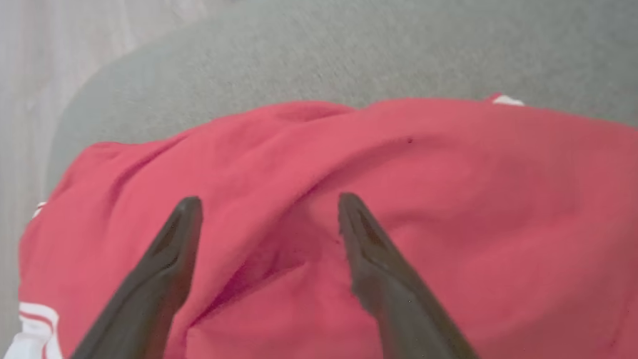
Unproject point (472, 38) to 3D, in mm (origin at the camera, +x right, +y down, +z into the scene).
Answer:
(89, -83, 215)

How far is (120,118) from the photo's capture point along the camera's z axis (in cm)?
24.4

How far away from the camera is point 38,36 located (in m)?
0.798

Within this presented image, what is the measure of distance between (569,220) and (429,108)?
62 millimetres

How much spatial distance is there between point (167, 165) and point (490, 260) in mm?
141

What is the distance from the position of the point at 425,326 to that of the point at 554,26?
216mm

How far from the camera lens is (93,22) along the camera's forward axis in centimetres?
79.0

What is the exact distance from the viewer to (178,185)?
0.154 metres

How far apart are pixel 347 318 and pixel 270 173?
0.190ft

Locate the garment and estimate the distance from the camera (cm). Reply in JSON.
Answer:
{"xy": [454, 203], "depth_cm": 12.3}

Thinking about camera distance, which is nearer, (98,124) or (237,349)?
(237,349)

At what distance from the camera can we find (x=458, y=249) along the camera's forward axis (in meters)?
0.124

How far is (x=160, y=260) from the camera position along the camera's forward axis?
0.245ft

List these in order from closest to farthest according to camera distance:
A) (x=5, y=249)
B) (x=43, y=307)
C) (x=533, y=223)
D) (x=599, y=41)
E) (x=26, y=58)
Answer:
1. (x=533, y=223)
2. (x=43, y=307)
3. (x=599, y=41)
4. (x=5, y=249)
5. (x=26, y=58)

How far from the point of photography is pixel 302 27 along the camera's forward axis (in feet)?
0.804

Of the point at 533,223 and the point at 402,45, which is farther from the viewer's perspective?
the point at 402,45

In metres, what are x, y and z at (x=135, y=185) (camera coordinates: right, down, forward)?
(-0.096, 0.003, 0.171)

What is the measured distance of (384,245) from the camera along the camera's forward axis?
85mm
